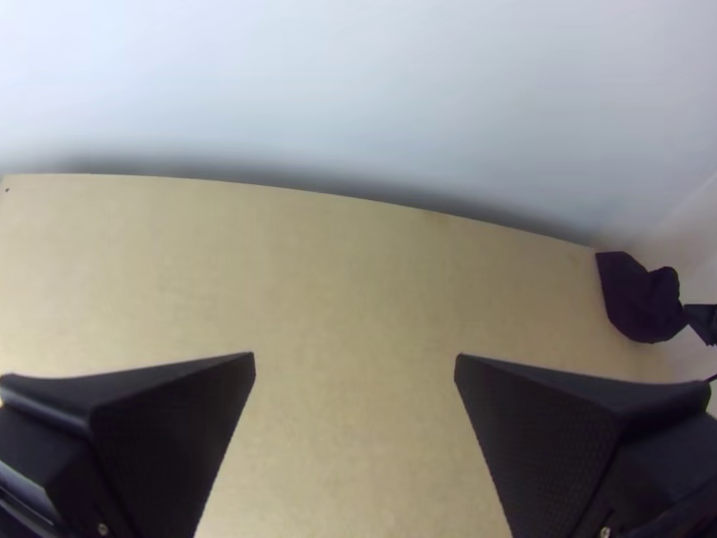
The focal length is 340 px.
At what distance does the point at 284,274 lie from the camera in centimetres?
33.0

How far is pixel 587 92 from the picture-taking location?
404mm

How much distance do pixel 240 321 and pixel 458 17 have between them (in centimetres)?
41.5

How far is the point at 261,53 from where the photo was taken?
1.111 feet

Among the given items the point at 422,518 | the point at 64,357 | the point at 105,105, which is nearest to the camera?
the point at 64,357

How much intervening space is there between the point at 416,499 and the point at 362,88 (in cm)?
46.7

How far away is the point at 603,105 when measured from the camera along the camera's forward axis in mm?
422

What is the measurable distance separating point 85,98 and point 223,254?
0.331 meters

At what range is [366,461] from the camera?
261 millimetres

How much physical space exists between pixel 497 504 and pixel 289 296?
0.304m

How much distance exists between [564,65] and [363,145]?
0.334 meters

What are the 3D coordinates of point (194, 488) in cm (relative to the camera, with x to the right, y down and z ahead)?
(-3.9, 5.3, 6.4)

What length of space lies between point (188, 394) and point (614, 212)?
3.160 ft

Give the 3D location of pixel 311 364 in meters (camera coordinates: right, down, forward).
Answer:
(-0.042, 0.084, 0.293)

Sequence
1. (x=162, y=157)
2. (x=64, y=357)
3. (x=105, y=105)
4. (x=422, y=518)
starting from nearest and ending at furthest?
(x=64, y=357)
(x=422, y=518)
(x=105, y=105)
(x=162, y=157)

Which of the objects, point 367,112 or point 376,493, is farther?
point 367,112

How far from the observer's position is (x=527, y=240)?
0.513m

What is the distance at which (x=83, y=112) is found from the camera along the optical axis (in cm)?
33.2

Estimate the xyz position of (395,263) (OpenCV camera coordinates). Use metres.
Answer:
(0.042, -0.006, 0.387)

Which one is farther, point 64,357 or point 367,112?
point 367,112

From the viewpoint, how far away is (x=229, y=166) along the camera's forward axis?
0.481 m

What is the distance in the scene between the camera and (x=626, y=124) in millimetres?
454

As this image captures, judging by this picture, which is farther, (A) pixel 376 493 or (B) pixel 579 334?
(B) pixel 579 334
